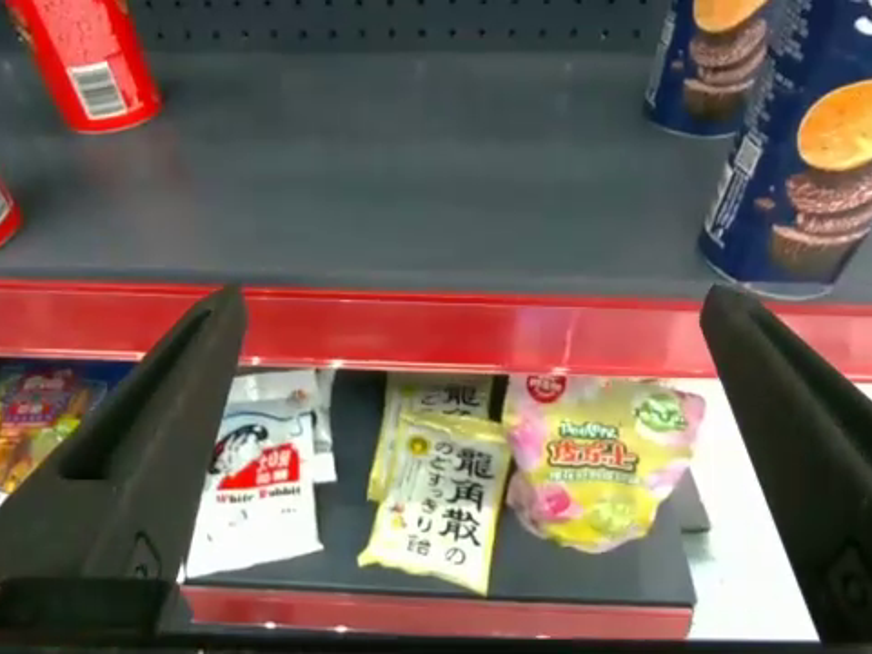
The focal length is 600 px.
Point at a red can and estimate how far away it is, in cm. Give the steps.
Location: (77, 33)
Opposite edges: (41, 74), (137, 39)
Apparent span = √((137 - 41)² + (74 - 39)²) = 102 px
True span ≈ 6.6 cm
Depth = focal length × true span / apparent span = 600 × 6.6 / 102 = 38.8 cm
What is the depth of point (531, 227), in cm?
31.0
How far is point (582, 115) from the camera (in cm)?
40.7
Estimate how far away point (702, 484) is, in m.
1.232
